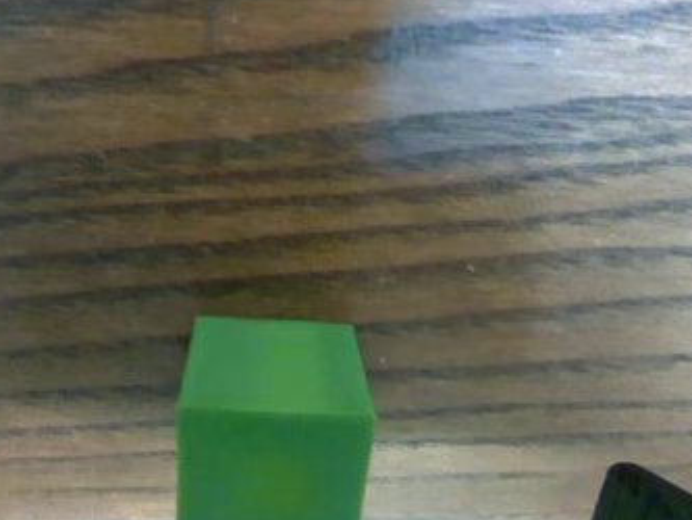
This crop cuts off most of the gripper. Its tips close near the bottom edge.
**Question:** Measure the gap from the fingertips to the green cube at (x=277, y=414).
(a) 0.019 metres
(b) 0.009 metres
(c) 0.004 metres
**Answer:** (a) 0.019 metres

